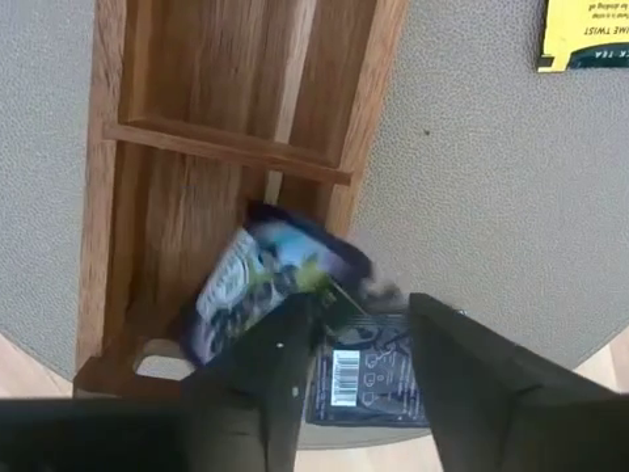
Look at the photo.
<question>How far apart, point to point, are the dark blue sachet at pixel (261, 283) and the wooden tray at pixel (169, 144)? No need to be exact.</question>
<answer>About 2 inches.</answer>
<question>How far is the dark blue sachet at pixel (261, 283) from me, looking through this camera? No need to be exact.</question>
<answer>About 5 inches.</answer>
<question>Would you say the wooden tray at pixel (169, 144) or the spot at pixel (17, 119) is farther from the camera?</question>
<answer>The spot at pixel (17, 119).</answer>
